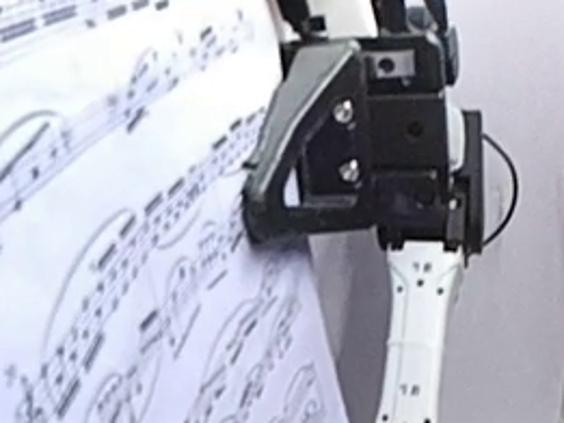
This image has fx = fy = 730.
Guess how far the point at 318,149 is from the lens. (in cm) About 25.1 cm.
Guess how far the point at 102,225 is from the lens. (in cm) About 12.1 cm.
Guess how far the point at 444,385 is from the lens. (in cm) About 75.0 cm.
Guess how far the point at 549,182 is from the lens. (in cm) About 71.1 cm.
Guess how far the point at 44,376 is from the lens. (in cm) About 9.7 cm.
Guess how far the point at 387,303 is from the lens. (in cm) About 73.1 cm.
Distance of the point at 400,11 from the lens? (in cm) About 35.8 cm.
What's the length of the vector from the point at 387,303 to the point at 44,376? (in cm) About 65.3 cm.
